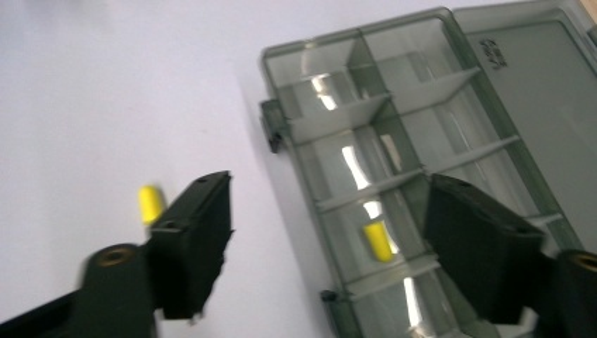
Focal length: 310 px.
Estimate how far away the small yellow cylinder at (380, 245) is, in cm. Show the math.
True span ~ 2.6 cm
Edge pixels: (371, 223), (387, 261)
Apparent span = sqrt((387 - 371)**2 + (261 - 223)**2) = 41 px
Depth = focal length * true span / apparent span = 310 * 2.6 / 41 = 19.7 cm
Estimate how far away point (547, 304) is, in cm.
6.1
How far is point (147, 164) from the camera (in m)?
0.20
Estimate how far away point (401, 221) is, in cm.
20.1
